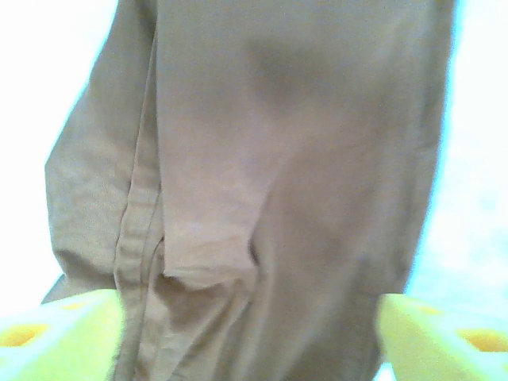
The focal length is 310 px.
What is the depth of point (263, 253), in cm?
22.6
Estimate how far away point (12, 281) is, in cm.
21.0
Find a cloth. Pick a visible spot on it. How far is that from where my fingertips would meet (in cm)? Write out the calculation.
Where the fingertips would meet: at (251, 307), depth ~ 9.4 cm
Cloth: at (228, 246), depth ~ 21.5 cm
Ahead = object depth - fingertip depth = 21.5 - 9.4 = 12.1 cm
Right of the fingertips ~ -1.5 cm
Down from the fingertips ~ 0.2 cm
Straight-line distance = sqrt(ahead**2 + right**2 + down**2) = sqrt(12.1**2 + (-1.5)**2 + 0.2**2) = 12.2 cm
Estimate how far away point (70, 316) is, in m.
0.081
